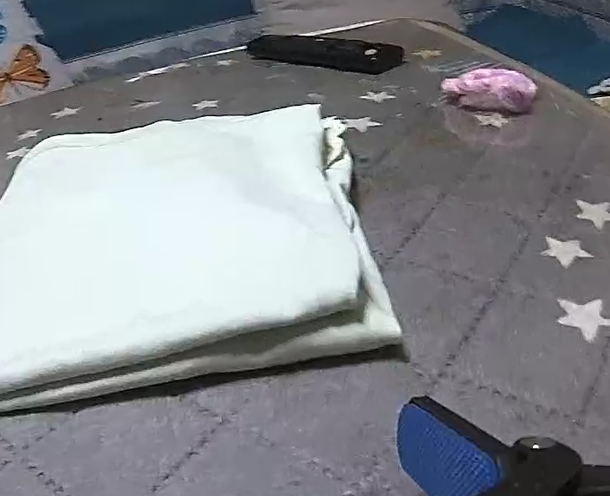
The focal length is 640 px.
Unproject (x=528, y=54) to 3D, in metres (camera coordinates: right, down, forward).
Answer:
(0.578, -0.477, 1.507)

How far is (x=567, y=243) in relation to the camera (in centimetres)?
27.1

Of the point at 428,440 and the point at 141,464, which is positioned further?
the point at 141,464

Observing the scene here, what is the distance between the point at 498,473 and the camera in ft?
0.314

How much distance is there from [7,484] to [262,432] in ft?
0.286

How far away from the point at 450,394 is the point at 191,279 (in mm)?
101

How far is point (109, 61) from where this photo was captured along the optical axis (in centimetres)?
182.1

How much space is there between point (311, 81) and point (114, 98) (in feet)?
0.604

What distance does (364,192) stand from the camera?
333 millimetres

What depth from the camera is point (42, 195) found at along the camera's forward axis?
311 millimetres

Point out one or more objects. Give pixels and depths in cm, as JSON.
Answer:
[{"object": "small pink cloth", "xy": [488, 89], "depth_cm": 40.6}]

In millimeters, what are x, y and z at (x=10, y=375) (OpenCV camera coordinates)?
(-105, 47, 213)

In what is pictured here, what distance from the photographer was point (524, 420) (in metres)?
0.191

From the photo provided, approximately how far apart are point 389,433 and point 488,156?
208 mm

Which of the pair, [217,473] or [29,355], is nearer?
[217,473]

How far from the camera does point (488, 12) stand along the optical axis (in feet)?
6.278

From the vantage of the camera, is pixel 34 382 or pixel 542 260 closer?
pixel 34 382

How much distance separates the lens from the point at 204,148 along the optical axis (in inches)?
12.80
